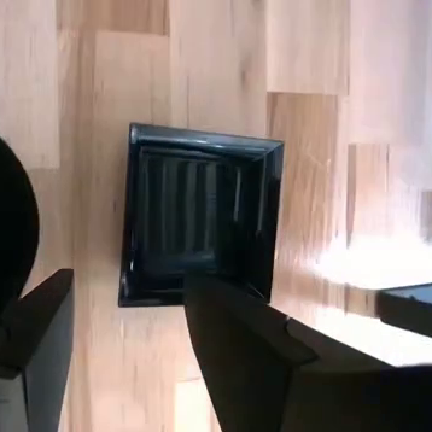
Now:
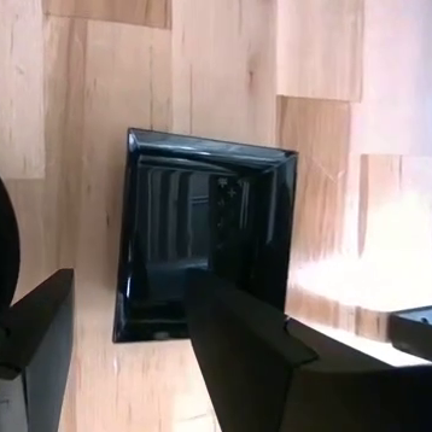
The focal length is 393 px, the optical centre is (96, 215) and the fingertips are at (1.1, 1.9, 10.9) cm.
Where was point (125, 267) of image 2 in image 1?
[128, 250]
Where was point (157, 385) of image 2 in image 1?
[160, 346]
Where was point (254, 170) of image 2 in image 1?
[245, 159]
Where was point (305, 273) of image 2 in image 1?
[294, 252]
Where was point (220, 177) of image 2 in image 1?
[214, 166]
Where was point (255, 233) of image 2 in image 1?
[247, 215]
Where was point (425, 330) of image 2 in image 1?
[413, 306]
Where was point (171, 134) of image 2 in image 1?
[170, 128]
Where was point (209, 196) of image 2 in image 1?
[205, 182]
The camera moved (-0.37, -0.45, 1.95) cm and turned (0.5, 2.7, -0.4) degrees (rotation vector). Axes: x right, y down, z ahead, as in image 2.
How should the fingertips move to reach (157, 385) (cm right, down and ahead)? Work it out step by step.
Same point in image 1: (160, 346)
Lens distortion: small
Without the rotation = (160, 346) rotated by (-0.5, -2.7, 0.4) degrees = (140, 349)
Shift in y = 349 − 385 = -36 px
Pixels from centre = 349 − 215 = 134 px
Depth = (focal length × move down − pixels from centre × move ahead) / shift = (393 × (-0.45) − 134 × 1.95) / (-36) = (-176.85 − 261.3) / (-36) = -438.15 / (-36) = 12.2 cm
Right of the camera = (x − centre x) × depth / focal length = (157 − 96) × 12.2 / 393 = 1.9 cm
Down from the camera = (y − centre y) × depth / focal length = (385 − 215) × 12.2 / 393 = 5.3 cm
Offset = (right, down, depth) − fingertips = (1.9, 5.3, 12.2) − (1.1, 1.9, 10.9) = (0.8, 3.4, 1.3) cm
Between the fingers? no
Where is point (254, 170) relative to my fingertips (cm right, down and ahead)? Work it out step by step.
Same point in image 1: (245, 159)
Lens distortion: small
Without the rotation = (245, 159) rotated by (-0.5, -2.7, 0.4) degrees = (224, 164)
Shift in x = 224 − 254 = -30 px
Pixels from centre = 224 − 96 = 128 px
Depth = (focal length × move right − pixels from centre × move ahead) / shift = (393 × (-0.37) − 128 × 1.95) / (-30) = (-145.41 − 249.6) / (-30) = -395.01 / (-30) = 13.2 cm
Right of the camera = (x − centre x) × depth / focal length = (254 − 96) × 13.2 / 393 = 5.3 cm
Down from the camera = (y − centre y) × depth / focal length = (170 − 215) × 13.2 / 393 = -1.5 cm
Offset = (right, down, depth) − fingertips = (5.3, -1.5, 13.2) − (1.1, 1.9, 10.9) = (4.2, -3.4, 2.3) cm
Between the fingers? no
